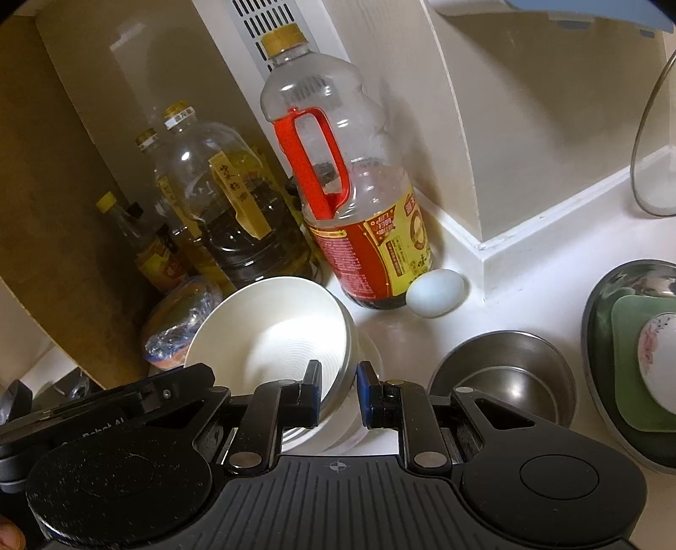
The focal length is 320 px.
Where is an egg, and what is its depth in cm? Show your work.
Pixel: (435, 292)
Edges: (426, 272), (447, 313)
Apparent size = sqrt((447 - 426)^2 + (313 - 272)^2) = 46 px
Real size: about 4.6 cm
Depth = focal length * real size / apparent size = 320 * 4.6 / 46 = 32.0 cm
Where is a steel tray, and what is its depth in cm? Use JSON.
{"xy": [600, 296], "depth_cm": 20.8}
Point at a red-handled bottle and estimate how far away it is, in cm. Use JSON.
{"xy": [359, 203], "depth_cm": 25.7}
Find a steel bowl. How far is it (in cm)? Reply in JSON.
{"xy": [507, 381], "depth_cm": 23.2}
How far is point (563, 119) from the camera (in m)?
0.206
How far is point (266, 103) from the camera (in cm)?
22.1
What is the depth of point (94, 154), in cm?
39.7
